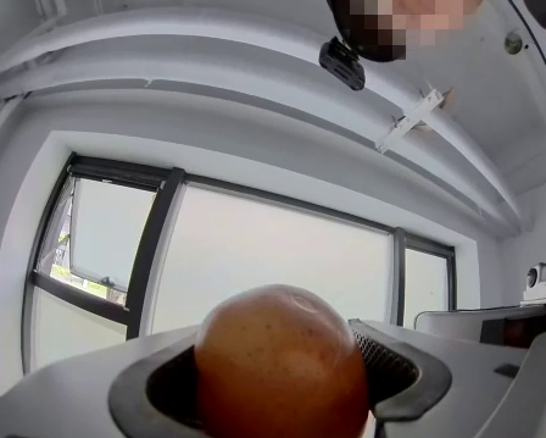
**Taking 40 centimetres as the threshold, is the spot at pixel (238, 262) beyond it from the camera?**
yep

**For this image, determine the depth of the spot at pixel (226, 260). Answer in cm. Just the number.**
102.3

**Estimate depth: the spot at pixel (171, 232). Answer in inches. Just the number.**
38.7

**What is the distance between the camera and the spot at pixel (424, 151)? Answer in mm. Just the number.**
788

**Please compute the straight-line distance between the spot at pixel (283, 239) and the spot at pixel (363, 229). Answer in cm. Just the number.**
64.9

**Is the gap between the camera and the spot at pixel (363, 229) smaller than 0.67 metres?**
nope

